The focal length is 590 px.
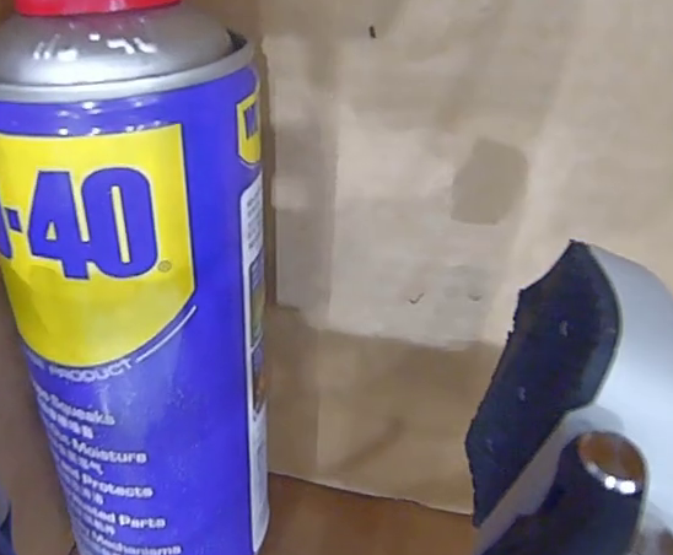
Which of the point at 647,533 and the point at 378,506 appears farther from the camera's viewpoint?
the point at 378,506

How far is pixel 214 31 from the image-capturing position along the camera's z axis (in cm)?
11.1

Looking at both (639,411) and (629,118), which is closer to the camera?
(639,411)

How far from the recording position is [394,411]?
0.202 metres

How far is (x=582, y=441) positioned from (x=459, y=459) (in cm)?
13.6

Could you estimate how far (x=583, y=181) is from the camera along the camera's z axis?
0.498ft

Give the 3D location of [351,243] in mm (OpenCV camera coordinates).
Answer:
(3, -9, 170)

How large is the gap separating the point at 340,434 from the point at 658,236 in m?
0.115

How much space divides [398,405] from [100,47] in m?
0.146

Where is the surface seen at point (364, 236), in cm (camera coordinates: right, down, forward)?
(0.6, -1.1, 16.8)

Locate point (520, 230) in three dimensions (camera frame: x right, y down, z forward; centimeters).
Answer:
(4.6, -1.2, 16.1)

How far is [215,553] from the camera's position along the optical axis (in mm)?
167

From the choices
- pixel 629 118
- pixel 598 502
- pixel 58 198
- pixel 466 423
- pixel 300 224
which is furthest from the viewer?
pixel 466 423

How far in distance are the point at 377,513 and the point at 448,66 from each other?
0.156 m

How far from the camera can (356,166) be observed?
15.7cm

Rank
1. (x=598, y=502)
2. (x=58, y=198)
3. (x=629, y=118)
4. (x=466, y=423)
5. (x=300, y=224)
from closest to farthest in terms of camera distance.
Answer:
(x=598, y=502)
(x=58, y=198)
(x=629, y=118)
(x=300, y=224)
(x=466, y=423)

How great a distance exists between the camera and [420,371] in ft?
0.625

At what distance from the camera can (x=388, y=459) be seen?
21.4cm

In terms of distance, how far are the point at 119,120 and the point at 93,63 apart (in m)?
0.011

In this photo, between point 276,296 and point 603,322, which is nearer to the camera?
point 603,322

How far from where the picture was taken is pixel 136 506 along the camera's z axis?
5.79 inches

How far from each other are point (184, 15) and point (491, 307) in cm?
11.5

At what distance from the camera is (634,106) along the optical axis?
0.461ft
